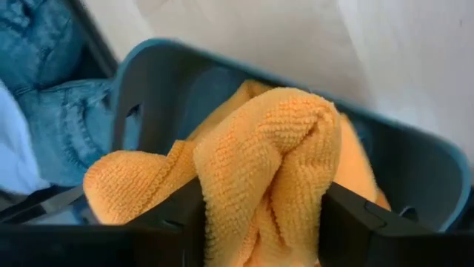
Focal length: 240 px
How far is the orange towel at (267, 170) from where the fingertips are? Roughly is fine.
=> 3 cm
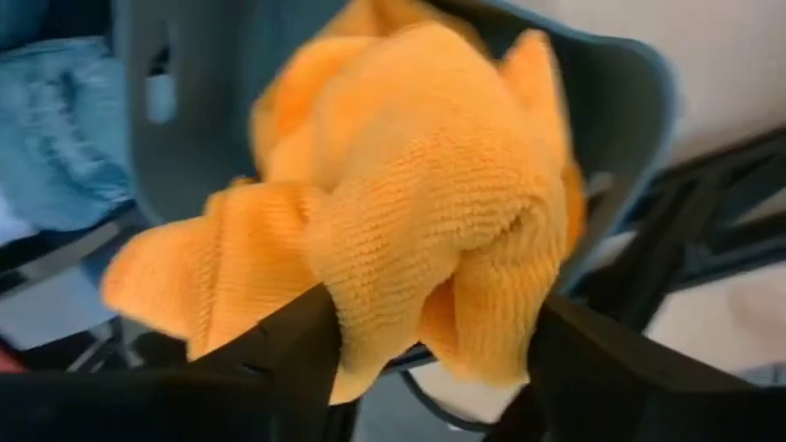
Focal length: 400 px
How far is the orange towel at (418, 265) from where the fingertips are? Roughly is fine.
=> 3 cm
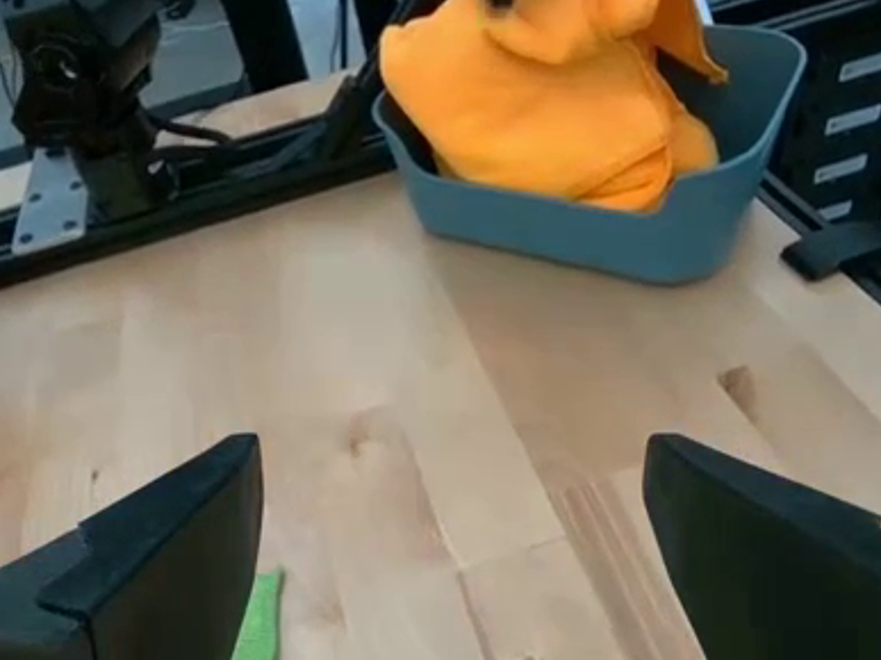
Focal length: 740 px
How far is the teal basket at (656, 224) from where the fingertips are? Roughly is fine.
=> 27 cm
